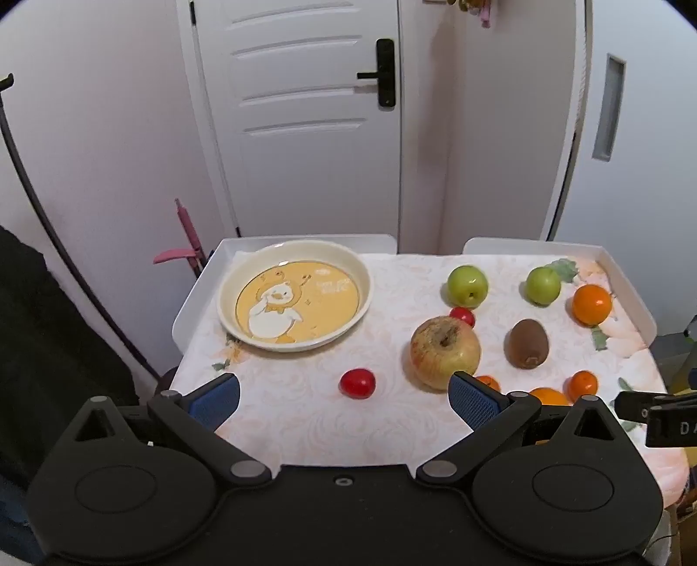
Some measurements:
The scene depth at the white door at x=305, y=118 is 1.10 m.
The scene depth at the large yellowish apple at x=444, y=352 is 0.29 m.
Comparing the surface at x=465, y=406 and the surface at x=382, y=355, the more distant object is the surface at x=382, y=355.
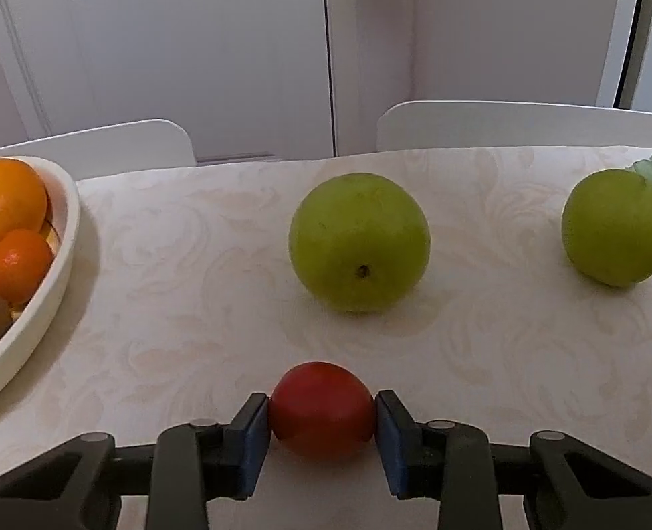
The scene depth at the small red tomato at x=321, y=409 is 0.13 m.
The scene depth at the surface at x=239, y=168 is 0.27 m.
Comparing the surface at x=362, y=505 and the surface at x=109, y=211, the more distant object is the surface at x=109, y=211.
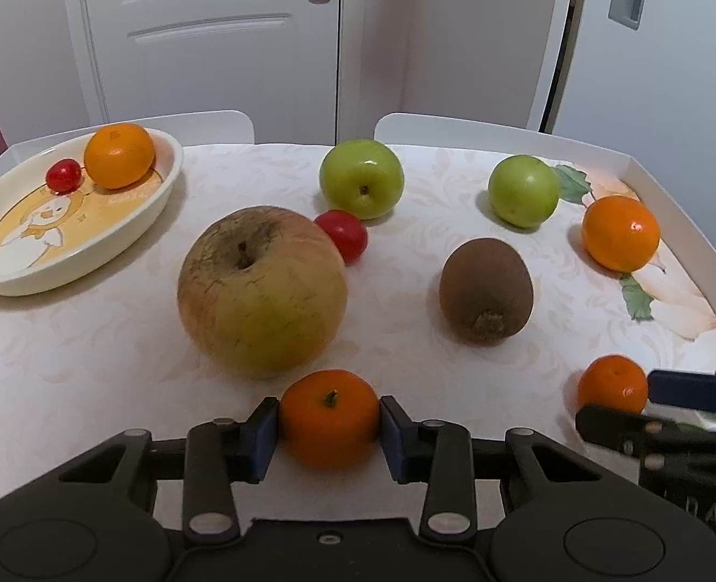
The scene depth at the small tangerine at x=328, y=417 is 0.13 m.
The scene depth at the cherry tomato at x=63, y=175 is 0.26 m.
Comparing the oval cream dish at x=65, y=222 and the surface at x=45, y=26, the more distant object is the surface at x=45, y=26.
